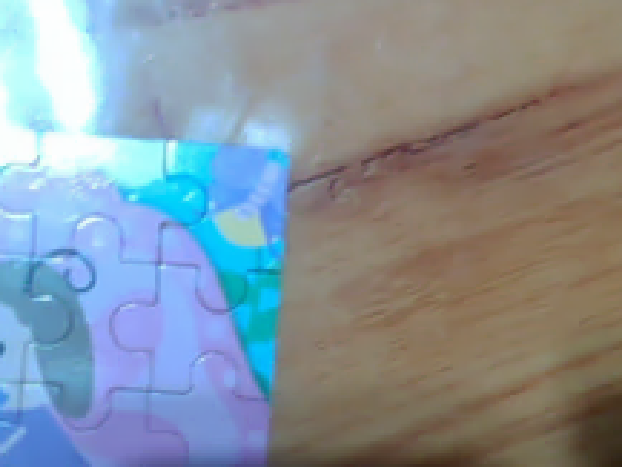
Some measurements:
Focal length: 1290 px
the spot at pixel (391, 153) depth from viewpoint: 0.32 metres
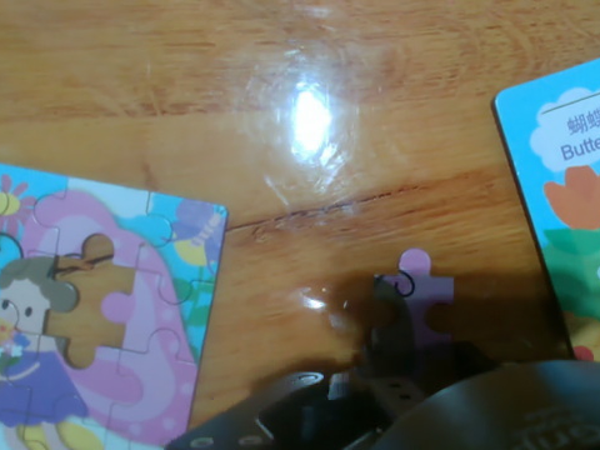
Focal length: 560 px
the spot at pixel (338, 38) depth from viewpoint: 0.21 metres
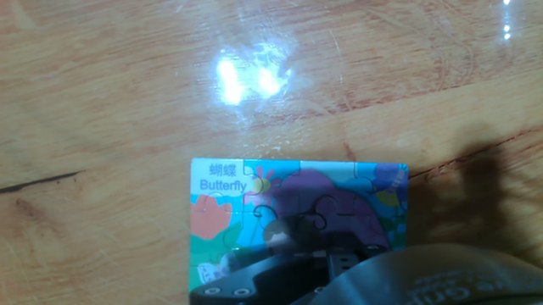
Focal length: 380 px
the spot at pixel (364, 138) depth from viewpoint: 0.22 metres
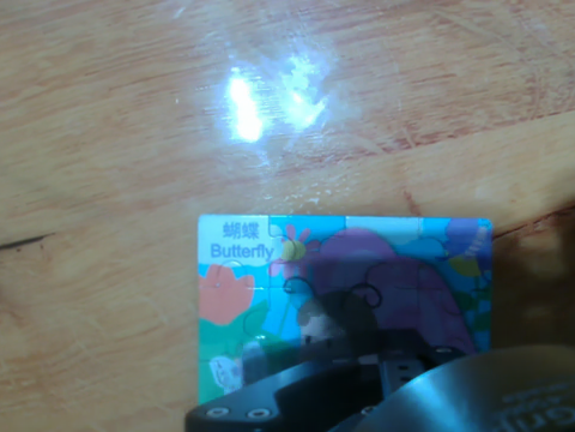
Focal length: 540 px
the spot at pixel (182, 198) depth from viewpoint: 0.23 metres
